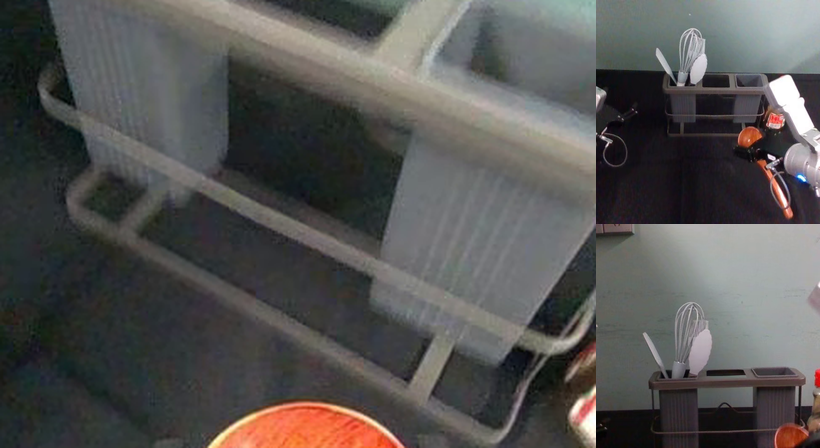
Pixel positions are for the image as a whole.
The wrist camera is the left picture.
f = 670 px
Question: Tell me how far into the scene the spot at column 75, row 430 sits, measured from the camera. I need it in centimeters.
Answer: I'd say 29.5 cm.

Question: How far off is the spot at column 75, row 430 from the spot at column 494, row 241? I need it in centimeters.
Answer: ~20.2 cm

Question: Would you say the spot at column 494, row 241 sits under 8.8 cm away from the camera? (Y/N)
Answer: N

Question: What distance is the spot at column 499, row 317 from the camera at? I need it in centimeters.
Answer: It's about 24.4 cm away.

